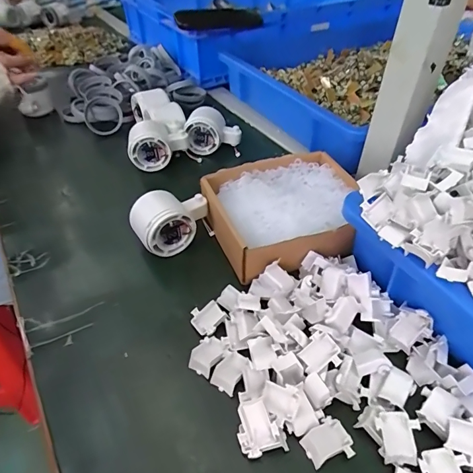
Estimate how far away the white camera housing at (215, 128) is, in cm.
57.4
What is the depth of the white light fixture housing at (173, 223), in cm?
41.9
